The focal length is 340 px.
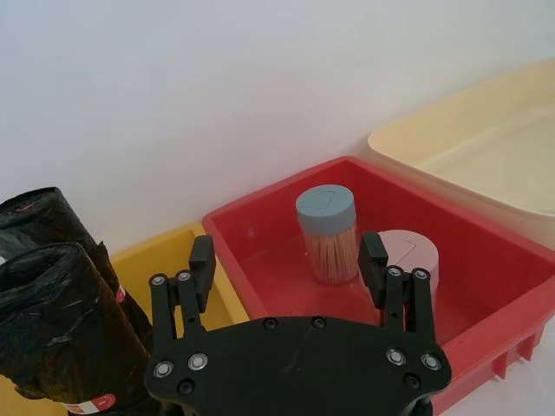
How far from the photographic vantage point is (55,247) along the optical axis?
154 mm

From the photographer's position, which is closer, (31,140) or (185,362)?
(185,362)

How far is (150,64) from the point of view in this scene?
280mm

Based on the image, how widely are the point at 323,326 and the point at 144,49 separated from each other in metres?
0.262

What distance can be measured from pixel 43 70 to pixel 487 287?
1.182 feet

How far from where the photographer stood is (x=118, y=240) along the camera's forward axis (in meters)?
0.311

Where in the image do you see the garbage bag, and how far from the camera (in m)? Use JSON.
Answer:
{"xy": [52, 330], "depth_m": 0.138}

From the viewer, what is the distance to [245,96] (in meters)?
0.328

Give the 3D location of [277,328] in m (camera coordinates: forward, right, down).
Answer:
(0.115, 0.000, 0.040)

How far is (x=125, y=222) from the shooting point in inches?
12.17

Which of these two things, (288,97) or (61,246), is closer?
(61,246)

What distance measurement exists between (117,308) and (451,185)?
251mm

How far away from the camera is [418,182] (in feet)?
0.996

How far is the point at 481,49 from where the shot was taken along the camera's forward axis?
449 millimetres

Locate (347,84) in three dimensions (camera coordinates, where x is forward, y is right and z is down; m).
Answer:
(0.375, 0.078, -0.137)

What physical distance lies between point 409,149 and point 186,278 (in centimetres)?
36.0

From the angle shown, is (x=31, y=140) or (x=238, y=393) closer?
(x=238, y=393)

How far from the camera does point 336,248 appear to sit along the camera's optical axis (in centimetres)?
28.8
